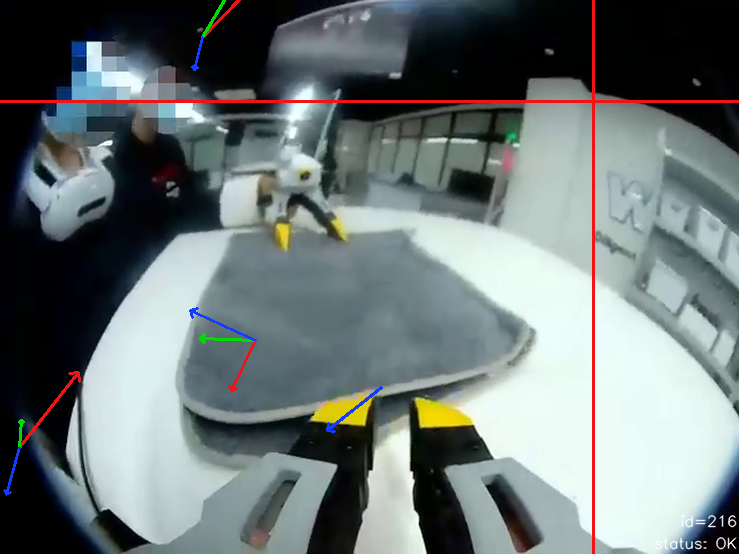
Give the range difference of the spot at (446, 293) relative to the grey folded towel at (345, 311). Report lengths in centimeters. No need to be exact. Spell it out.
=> Six centimetres.
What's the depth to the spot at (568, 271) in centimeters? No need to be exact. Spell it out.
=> Sixty-three centimetres.
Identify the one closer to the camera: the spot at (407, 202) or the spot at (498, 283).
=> The spot at (498, 283).
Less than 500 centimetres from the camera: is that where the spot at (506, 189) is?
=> Yes.
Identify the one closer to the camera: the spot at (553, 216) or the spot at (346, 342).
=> The spot at (346, 342).
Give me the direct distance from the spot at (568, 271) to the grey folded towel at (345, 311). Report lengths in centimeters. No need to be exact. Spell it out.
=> Seventy-five centimetres.
